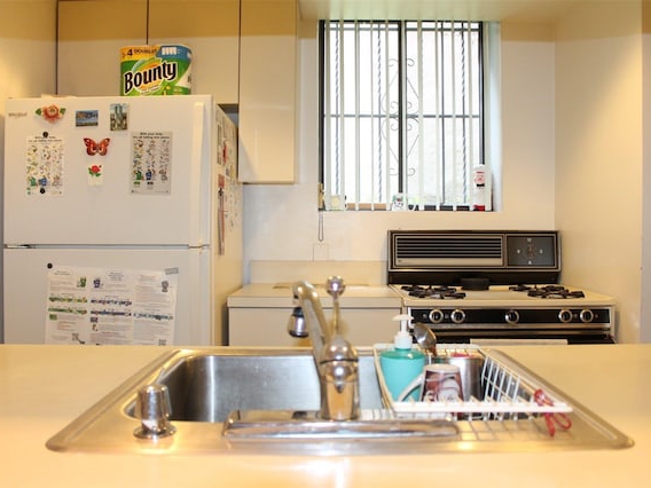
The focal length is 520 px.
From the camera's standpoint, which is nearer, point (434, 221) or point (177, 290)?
point (177, 290)

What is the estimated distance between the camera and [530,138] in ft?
9.72

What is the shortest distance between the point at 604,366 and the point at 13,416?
1.10 metres

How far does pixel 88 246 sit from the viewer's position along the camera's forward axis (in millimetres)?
2064

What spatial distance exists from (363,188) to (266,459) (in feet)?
8.18

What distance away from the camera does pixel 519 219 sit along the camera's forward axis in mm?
2961

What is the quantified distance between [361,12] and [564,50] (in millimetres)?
1139

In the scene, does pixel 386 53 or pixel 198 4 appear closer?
pixel 198 4

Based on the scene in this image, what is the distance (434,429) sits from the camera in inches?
26.8

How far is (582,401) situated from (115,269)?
175cm

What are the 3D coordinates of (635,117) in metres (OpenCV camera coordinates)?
(1.28, -0.52, 2.10)

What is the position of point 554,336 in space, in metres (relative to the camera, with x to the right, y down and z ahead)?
(1.00, 0.40, 2.23)

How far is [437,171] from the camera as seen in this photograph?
303 centimetres

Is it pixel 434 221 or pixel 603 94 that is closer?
pixel 603 94

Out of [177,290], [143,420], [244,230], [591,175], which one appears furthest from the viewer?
[244,230]

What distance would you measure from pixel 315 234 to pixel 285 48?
1.01 meters

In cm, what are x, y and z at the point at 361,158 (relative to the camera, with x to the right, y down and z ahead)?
(21, -50, 302)

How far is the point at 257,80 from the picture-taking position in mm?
2575

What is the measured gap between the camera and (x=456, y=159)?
3.04 m

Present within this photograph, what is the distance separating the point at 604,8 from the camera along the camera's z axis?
7.81ft

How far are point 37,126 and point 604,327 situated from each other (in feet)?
8.24

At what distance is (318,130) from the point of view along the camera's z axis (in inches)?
116

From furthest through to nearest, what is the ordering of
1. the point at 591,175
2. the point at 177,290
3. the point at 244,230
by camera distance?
the point at 244,230, the point at 591,175, the point at 177,290
